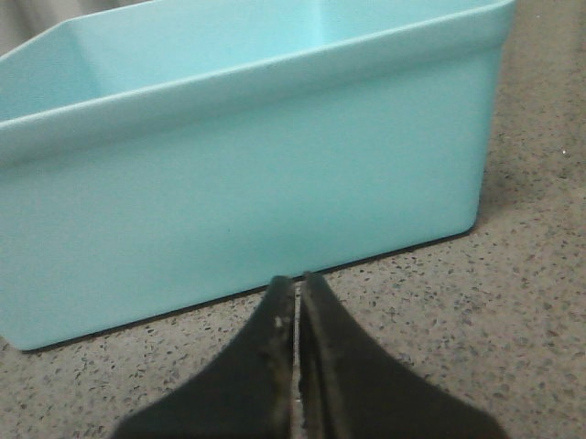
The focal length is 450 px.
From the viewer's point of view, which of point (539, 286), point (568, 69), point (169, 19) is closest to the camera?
point (539, 286)

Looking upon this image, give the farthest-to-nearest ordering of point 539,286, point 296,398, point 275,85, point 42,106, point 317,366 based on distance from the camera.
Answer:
point 42,106 → point 539,286 → point 275,85 → point 296,398 → point 317,366

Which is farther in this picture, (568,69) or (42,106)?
(568,69)

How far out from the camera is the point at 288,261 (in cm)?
20.0

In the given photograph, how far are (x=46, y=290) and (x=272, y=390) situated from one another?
0.503 ft

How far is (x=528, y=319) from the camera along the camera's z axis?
171 millimetres

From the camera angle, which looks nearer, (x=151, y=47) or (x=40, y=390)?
(x=40, y=390)

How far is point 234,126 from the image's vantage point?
15.6cm

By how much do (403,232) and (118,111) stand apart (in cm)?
12.9

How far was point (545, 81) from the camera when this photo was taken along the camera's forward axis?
351 millimetres

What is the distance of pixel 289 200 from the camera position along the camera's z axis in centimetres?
18.0

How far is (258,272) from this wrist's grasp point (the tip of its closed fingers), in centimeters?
8.5

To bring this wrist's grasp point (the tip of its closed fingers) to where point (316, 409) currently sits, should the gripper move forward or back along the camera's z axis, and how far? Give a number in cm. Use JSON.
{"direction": "back", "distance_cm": 5.0}

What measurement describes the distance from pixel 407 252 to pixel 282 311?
13.5cm

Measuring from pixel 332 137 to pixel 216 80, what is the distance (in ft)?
0.156

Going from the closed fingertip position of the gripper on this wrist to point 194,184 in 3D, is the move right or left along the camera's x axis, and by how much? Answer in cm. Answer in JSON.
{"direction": "left", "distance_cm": 3.6}

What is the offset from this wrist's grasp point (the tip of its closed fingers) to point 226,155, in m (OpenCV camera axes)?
(-0.024, -0.049, 0.047)

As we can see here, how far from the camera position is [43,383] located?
0.618ft

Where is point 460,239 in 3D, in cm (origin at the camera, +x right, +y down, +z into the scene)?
(7.9, 1.8, 21.5)

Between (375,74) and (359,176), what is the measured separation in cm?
4.1

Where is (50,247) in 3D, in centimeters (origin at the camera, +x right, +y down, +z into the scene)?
(-9.1, 1.7, 17.1)

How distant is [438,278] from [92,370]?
0.494 ft

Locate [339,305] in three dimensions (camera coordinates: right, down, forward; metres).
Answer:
(0.009, 0.022, 0.094)

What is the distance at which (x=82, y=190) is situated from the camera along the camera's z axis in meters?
0.160

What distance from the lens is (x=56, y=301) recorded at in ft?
0.610

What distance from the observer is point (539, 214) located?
220 millimetres
